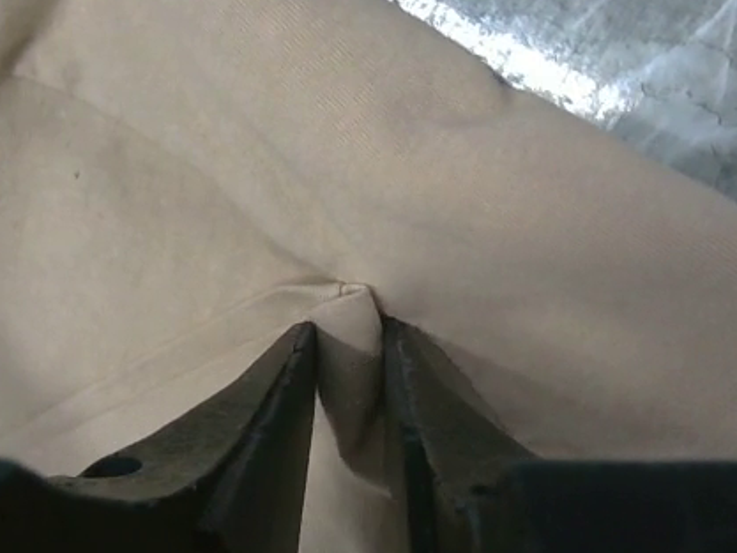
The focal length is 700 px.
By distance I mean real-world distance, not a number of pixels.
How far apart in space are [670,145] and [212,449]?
9.8 cm

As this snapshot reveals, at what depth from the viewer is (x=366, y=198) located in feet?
0.42

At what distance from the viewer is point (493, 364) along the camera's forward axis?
0.14 m

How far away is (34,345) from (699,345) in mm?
156

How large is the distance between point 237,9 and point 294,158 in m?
0.03

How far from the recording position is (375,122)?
0.12 m

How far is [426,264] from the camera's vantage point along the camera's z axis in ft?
0.43

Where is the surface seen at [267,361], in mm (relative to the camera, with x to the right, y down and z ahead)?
(-17, 15, 121)

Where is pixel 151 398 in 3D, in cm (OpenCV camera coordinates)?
(-5.2, 2.9, 16.9)

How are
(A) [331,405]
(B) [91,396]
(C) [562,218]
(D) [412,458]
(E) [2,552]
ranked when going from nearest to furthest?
(E) [2,552] → (D) [412,458] → (C) [562,218] → (A) [331,405] → (B) [91,396]

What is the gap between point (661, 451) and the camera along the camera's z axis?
131mm

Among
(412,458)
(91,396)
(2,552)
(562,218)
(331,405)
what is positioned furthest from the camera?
(91,396)

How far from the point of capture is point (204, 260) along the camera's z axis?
0.523 ft

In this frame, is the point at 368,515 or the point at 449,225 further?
the point at 368,515

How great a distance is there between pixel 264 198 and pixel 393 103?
3.7 cm

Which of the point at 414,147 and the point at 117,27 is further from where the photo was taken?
the point at 117,27

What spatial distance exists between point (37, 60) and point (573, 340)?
13.4cm

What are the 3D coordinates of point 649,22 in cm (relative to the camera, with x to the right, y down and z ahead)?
(5.2, -4.7, 12.6)

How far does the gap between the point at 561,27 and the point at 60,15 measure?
10.9 centimetres

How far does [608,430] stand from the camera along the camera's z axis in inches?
5.25

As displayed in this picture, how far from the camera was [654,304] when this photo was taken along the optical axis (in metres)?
0.12

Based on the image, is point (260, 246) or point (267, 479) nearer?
point (267, 479)

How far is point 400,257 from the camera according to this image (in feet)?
0.44
